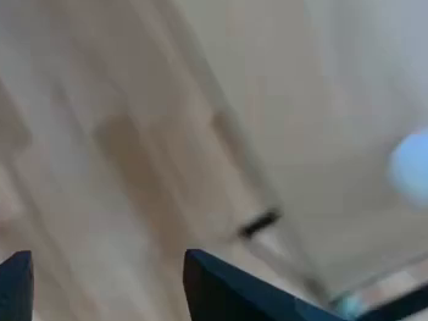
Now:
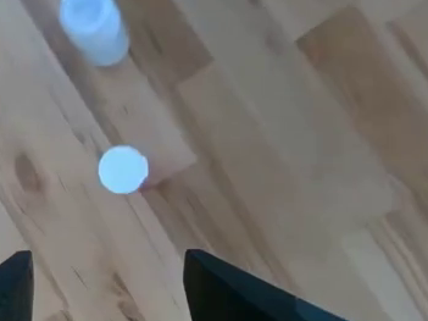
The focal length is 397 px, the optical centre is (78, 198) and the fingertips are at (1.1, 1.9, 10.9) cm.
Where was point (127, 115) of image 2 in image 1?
out of view
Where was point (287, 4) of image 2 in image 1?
[84, 106]
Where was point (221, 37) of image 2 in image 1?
[41, 123]
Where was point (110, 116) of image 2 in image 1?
out of view
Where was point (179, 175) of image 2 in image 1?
[13, 222]
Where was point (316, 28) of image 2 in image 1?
[102, 126]
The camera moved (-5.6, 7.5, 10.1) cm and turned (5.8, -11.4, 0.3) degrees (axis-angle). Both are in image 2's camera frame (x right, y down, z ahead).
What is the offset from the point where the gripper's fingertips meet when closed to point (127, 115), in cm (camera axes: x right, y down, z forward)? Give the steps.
Same point in image 1: out of view, so can't triangulate
Estimated depth: about 27.8 cm
Right of the camera = (x - centre x) * depth / focal length = (127 - 78) * 27.8 / 397 = 3.4 cm
Down from the camera = (y - centre y) * depth / focal length = (115 - 198) * 27.8 / 397 = -5.8 cm
Offset = (right, down, depth) - fingertips = (3.4, -5.8, 27.8) - (1.1, 1.9, 10.9) = (2.3, -7.7, 16.9) cm
Between the fingers? no
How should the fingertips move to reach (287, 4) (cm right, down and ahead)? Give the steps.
Same point in image 1: (84, 106)
Lens distortion: small
Corrected for the turn = (84, 106) rotated by (-5.8, 11.4, -0.3) degrees = (163, 146)
Parallax in y = 146 - 4 = 142 px
Pixels from centre = 146 - 198 = -52 px
Depth = (focal length * move down - pixels from centre * move ahead) / parallax = (397 * 7.5 - (-52) * 10.1) / 142 = (2977.5 - (-525.2)) / 142 = 3502.7 / 142 = 24.7 cm
Right of the camera: about 13.2 cm
Down from the camera: about -12.2 cm
Offset = (right, down, depth) - fingertips = (13.2, -12.2, 24.7) - (1.1, 1.9, 10.9) = (12.1, -14.1, 13.8) cm
Between the fingers? no
